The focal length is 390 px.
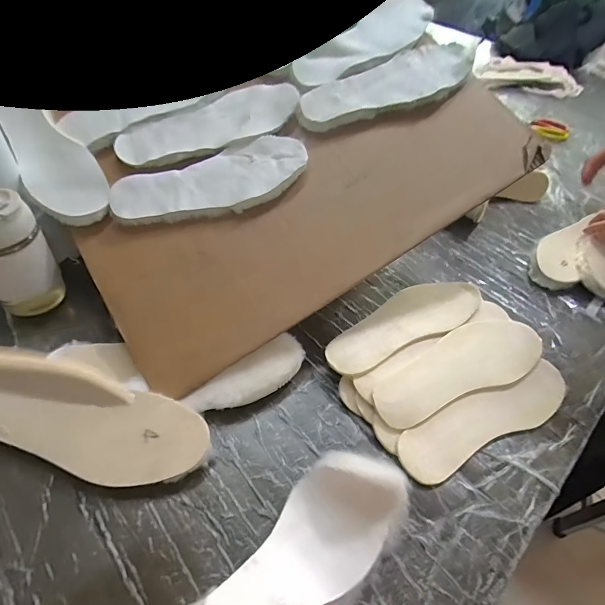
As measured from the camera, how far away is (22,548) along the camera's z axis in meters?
0.348

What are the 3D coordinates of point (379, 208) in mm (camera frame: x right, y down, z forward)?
(100, -122, 501)

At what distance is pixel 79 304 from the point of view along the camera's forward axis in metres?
0.538

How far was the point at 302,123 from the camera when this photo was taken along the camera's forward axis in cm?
52.9

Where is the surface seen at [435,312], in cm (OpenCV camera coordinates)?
(18.5, 1.4, 53.7)

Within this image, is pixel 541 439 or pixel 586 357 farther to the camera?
pixel 586 357

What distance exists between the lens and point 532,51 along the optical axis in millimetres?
1225

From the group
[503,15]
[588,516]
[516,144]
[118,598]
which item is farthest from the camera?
[588,516]

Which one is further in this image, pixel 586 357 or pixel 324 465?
pixel 586 357

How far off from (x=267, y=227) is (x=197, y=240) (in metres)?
0.091

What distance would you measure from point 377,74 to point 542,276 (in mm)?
400

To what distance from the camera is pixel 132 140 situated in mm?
514

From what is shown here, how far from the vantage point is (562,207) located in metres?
0.783

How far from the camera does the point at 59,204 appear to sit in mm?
484

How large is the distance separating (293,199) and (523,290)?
1.312 ft

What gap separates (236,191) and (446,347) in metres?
0.338

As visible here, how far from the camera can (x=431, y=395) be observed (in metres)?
0.456

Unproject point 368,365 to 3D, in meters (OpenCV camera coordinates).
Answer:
(0.079, 0.076, 0.465)

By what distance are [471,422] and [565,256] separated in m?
0.370

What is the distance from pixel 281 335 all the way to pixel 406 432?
0.598ft

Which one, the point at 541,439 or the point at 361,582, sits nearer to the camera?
the point at 361,582

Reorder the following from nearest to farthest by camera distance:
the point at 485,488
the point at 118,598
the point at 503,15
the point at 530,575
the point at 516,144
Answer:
the point at 118,598, the point at 485,488, the point at 516,144, the point at 503,15, the point at 530,575

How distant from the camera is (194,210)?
489 mm
